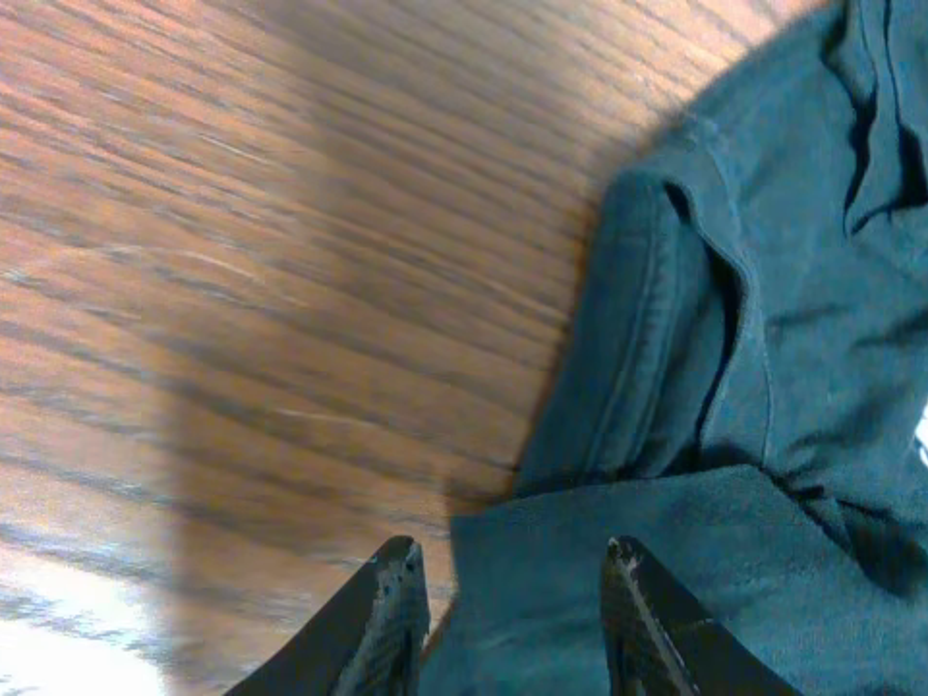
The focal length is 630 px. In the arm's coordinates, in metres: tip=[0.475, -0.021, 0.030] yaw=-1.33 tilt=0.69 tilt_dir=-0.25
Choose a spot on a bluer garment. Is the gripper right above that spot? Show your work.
Bluer garment: pixel (836, 416)
Going straight down, the gripper lands at: (449, 536)
Error right in the image ~ 0.098 m
Error up in the image ~ 0.026 m
Image right, in the arm's axes = (cos(yaw), sin(yaw)) = (cos(-1.33), sin(-1.33)) = (0.238, -0.971)
Image up, in the arm's axes = (-sin(yaw), cos(yaw)) = (0.971, 0.238)
Move = error right * image right + error up * image up = 0.098 * (0.238, -0.971) + 0.026 * (0.971, 0.238) = (0.049, -0.089) m
Target = tip + move = (0.475, -0.021) + (0.049, -0.089) = (0.524, -0.110) m
Length of the move = sqrt(0.049**2 + (-0.089)**2) = 0.102 m
Lined up (within 0.02 m)? 0.102 >= 0.02, so no
